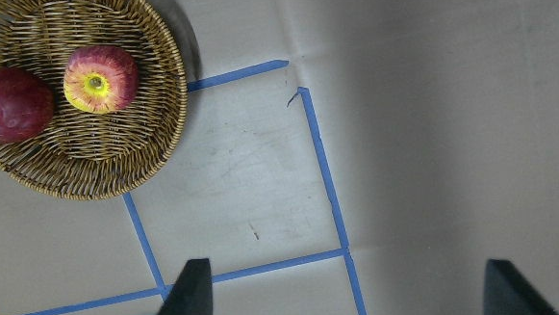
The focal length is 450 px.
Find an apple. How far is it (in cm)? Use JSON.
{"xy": [101, 76], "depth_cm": 43.3}
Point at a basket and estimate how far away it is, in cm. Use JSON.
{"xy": [54, 7], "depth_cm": 47.6}
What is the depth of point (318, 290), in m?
0.561
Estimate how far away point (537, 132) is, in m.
0.497
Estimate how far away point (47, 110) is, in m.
0.476
